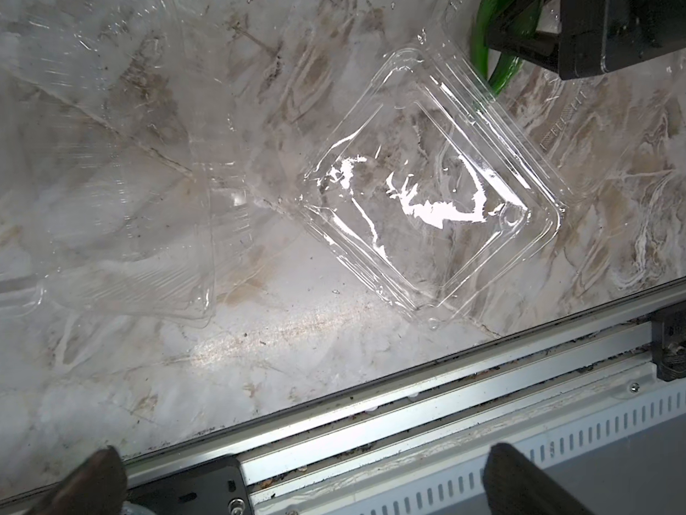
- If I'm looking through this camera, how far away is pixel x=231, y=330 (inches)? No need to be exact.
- Roughly 11 inches
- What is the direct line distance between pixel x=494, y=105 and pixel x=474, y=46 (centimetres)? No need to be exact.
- Roughly 4 centimetres
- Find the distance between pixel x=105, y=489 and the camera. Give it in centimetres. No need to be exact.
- Roughly 8 centimetres
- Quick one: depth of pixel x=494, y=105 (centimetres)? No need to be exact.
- Roughly 31 centimetres
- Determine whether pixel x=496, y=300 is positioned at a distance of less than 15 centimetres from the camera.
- Nope
